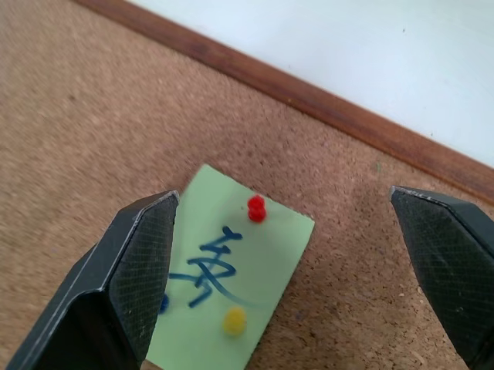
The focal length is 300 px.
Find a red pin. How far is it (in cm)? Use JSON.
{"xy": [256, 206], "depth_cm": 11.9}
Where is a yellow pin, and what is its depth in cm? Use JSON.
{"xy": [234, 320], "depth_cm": 10.2}
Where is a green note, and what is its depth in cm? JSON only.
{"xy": [231, 285], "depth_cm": 10.7}
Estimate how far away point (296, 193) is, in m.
0.13
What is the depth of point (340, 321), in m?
0.10
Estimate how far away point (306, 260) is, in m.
0.11
